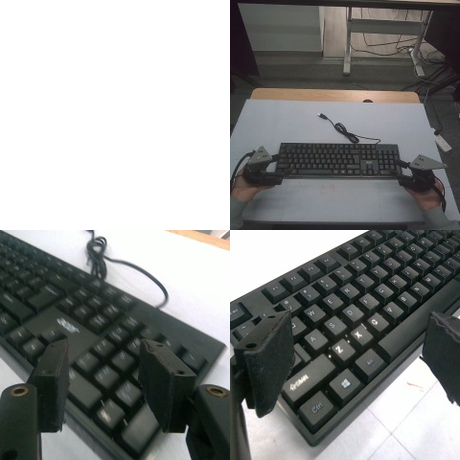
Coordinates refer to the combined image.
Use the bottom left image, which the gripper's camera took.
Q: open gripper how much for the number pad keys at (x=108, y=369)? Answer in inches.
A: The width across the number pad keys at (x=108, y=369) works out to 0.6 inches.
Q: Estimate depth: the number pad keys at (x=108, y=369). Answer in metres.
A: The number pad keys at (x=108, y=369) has a depth from the camera of 0.152 metres.
